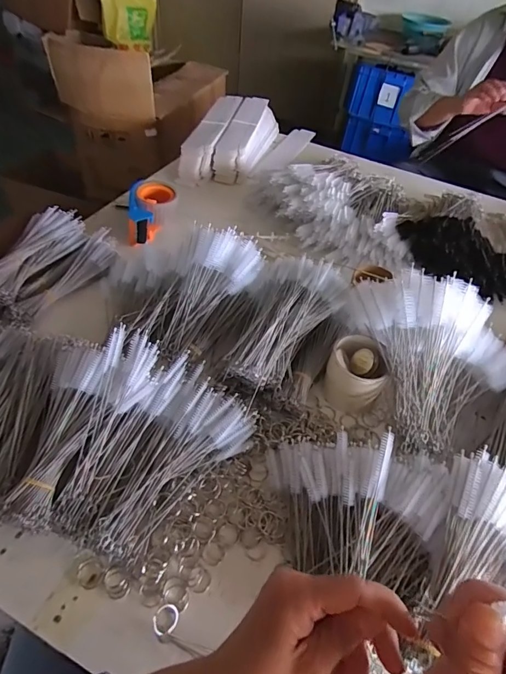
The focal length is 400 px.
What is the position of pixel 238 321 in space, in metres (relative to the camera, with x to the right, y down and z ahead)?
(-0.022, -0.023, 0.596)

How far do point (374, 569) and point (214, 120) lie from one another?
1.02 metres

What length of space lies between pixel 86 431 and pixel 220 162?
71.1 centimetres

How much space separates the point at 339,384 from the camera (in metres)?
0.54

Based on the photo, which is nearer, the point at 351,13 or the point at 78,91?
the point at 78,91

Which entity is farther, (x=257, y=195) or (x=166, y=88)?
(x=166, y=88)

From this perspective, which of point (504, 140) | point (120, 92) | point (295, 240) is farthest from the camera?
point (504, 140)

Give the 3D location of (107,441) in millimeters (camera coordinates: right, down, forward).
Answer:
(-170, 122, 466)

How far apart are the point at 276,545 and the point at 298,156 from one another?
98.6 centimetres

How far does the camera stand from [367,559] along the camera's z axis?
1.279 feet

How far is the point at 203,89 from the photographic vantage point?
48.89 inches

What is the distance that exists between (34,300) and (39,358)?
13.8 cm

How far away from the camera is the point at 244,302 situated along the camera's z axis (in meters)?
0.60

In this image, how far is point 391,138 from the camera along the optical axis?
2216 mm

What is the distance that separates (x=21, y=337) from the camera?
1.771 feet

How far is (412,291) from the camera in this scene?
497 millimetres

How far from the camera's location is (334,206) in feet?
2.56

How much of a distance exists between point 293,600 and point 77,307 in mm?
551

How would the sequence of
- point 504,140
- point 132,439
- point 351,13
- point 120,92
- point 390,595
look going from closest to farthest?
point 390,595 < point 132,439 < point 120,92 < point 504,140 < point 351,13

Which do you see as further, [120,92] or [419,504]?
[120,92]

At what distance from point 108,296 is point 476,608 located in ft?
2.04

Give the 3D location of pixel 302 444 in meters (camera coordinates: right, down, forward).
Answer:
(0.059, 0.130, 0.482)

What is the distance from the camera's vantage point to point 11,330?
0.56 m
